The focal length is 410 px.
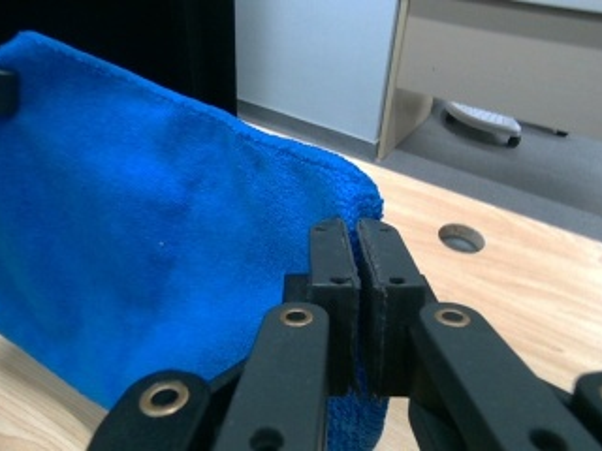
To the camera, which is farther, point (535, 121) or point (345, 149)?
point (345, 149)

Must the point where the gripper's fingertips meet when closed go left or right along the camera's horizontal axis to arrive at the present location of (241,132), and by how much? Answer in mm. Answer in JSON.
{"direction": "left", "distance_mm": 35}

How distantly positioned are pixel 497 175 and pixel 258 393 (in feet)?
5.941

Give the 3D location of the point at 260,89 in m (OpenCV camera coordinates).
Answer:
(-0.182, -0.622, 1.867)

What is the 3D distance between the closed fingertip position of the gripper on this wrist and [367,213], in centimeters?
2.0

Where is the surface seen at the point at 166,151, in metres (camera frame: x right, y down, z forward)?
(-0.058, -0.032, 0.178)

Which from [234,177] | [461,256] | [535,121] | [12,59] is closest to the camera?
[234,177]

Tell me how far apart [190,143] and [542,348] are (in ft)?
1.067

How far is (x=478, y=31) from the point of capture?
129.8 centimetres

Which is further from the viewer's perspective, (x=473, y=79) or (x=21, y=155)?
(x=473, y=79)

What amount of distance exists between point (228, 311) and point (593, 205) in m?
1.763

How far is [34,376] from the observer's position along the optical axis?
304 mm

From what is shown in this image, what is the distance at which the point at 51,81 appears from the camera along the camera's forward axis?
199 millimetres

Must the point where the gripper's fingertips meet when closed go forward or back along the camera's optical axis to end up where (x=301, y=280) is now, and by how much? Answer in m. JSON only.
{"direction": "back", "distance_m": 0.017}

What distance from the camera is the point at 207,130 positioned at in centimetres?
16.7

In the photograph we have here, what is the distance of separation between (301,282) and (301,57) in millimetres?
1717

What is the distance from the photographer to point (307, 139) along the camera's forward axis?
1.865m

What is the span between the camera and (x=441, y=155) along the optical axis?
1782mm

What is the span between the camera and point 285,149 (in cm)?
13.9

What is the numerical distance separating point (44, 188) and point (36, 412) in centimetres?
17.0

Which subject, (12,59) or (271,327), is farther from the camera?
(12,59)

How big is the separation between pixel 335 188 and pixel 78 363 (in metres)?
0.196

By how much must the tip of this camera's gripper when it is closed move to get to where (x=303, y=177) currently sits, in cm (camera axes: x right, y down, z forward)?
(-1.1, -2.2, 2.2)

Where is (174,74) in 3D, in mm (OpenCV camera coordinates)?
(-468, -561, 1524)

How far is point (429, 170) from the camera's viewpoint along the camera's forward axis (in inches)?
66.08

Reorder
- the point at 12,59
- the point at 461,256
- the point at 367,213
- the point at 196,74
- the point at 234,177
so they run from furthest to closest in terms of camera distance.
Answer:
the point at 196,74 → the point at 461,256 → the point at 12,59 → the point at 234,177 → the point at 367,213

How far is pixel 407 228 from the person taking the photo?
453 mm
